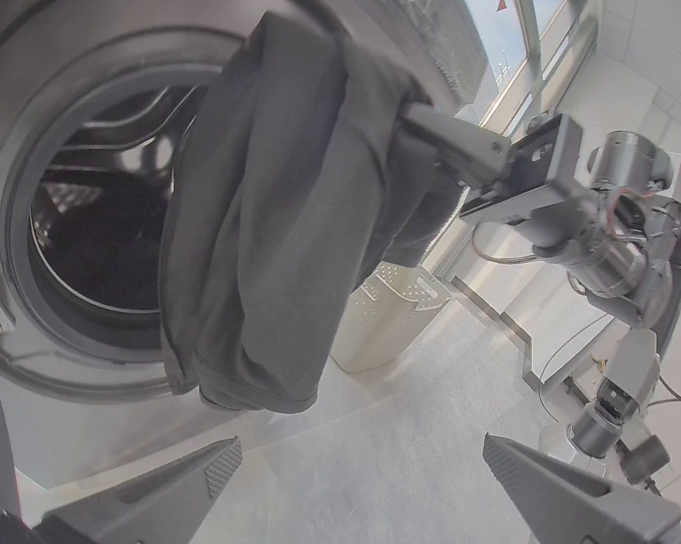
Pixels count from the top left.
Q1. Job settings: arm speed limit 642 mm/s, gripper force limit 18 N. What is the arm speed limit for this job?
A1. 642 mm/s

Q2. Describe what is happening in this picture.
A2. A robot arm holds a dark grey cloth in front of the round opening of a washing machine, with a light-coloured basket on the floor behind it.

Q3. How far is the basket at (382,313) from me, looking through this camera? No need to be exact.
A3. 719 millimetres

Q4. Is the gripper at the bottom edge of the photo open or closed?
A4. The gripper is open, with its two jaws spread apart.

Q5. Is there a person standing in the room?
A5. No, there is no person in view.

